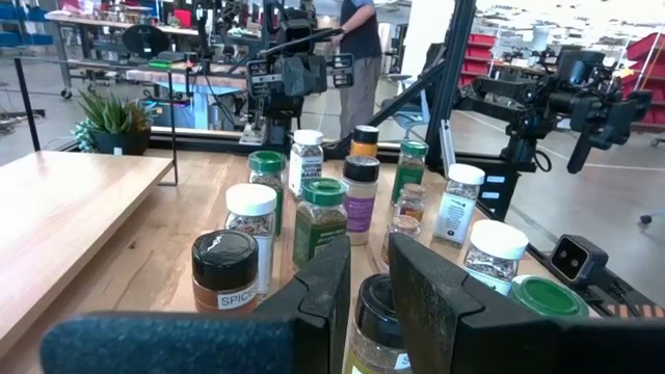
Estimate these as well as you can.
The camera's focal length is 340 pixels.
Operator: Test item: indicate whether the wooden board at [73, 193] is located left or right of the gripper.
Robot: left
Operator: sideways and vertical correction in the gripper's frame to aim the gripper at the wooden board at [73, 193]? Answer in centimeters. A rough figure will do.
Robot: 32 centimeters left, 8 centimeters down
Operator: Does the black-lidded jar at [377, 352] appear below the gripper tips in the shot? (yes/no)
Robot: yes
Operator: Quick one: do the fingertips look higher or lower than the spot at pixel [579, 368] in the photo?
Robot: higher
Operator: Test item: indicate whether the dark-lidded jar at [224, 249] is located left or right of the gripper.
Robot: left
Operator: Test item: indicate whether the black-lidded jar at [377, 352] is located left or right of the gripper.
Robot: right
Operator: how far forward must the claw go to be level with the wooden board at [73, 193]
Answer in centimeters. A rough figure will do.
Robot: 27 centimeters
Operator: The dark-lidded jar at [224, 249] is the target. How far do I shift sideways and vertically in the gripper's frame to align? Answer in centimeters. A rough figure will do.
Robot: 9 centimeters left, 6 centimeters down
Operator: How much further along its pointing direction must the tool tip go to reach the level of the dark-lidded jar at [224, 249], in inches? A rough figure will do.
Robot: 4 inches
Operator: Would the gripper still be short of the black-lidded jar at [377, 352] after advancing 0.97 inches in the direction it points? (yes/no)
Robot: yes
